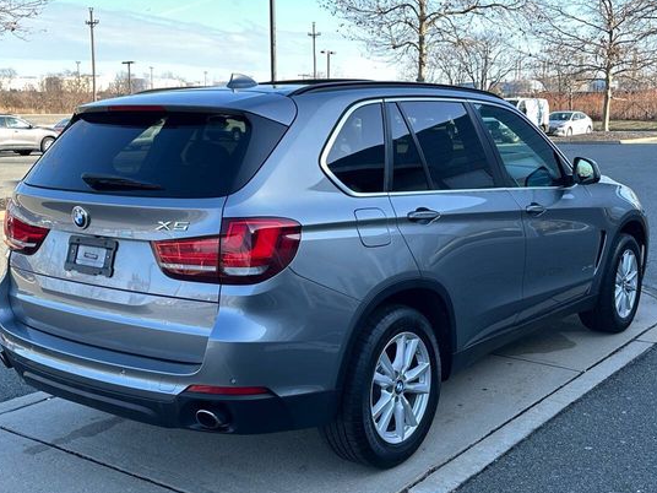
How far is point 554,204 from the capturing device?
4.66 m

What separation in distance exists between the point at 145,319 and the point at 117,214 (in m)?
0.45

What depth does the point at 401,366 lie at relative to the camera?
356 cm

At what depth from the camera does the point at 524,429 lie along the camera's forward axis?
398cm

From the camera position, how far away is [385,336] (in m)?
3.37

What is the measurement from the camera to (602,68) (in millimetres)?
41143

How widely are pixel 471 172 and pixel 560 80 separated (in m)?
44.0

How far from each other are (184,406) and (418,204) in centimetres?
144

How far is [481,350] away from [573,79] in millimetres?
42073

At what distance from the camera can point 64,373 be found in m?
3.28

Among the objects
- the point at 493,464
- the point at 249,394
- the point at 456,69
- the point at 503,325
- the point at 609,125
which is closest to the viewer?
the point at 249,394

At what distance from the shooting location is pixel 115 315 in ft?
10.2

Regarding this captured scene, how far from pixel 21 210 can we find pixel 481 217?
7.52ft

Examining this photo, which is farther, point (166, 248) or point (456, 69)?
point (456, 69)

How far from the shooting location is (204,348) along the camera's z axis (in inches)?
115

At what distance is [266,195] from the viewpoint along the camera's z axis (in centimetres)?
296

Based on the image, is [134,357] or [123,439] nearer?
[134,357]

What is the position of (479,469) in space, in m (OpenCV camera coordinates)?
(0.71, 1.05, 3.55)

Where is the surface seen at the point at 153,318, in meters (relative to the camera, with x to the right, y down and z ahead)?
(-0.70, 0.29, 3.02)

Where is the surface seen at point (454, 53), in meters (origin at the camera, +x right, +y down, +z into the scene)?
(5.66, -8.69, 33.70)

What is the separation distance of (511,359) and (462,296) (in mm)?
1490

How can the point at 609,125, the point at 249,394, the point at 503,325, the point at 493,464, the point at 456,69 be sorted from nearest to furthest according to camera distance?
the point at 249,394 < the point at 493,464 < the point at 503,325 < the point at 456,69 < the point at 609,125

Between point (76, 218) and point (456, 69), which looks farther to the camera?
point (456, 69)
